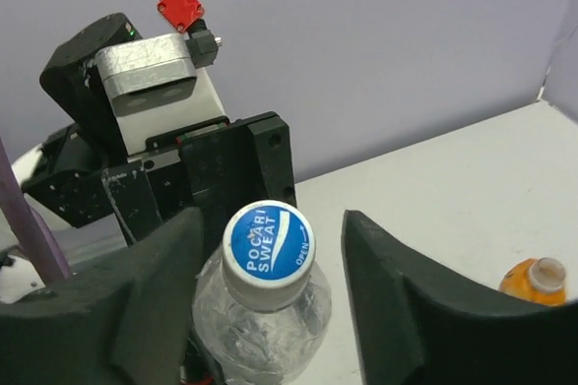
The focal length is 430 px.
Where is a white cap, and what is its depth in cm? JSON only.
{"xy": [269, 246], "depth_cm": 13.0}
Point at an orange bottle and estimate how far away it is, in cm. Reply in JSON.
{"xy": [533, 281], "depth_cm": 41.5}
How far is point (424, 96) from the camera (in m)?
0.800
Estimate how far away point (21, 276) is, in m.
0.457
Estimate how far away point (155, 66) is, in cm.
19.7
